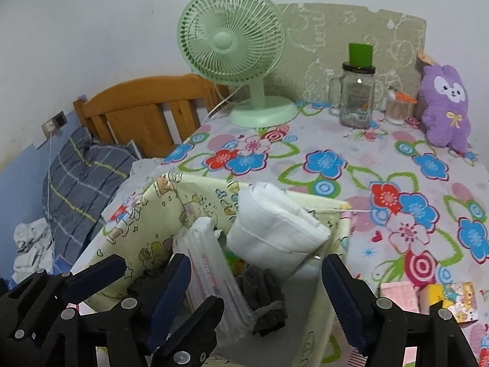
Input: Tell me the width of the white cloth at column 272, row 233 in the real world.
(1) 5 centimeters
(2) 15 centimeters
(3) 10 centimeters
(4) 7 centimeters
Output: 4
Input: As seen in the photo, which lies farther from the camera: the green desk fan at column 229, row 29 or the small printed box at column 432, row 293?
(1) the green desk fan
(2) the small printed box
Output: 1
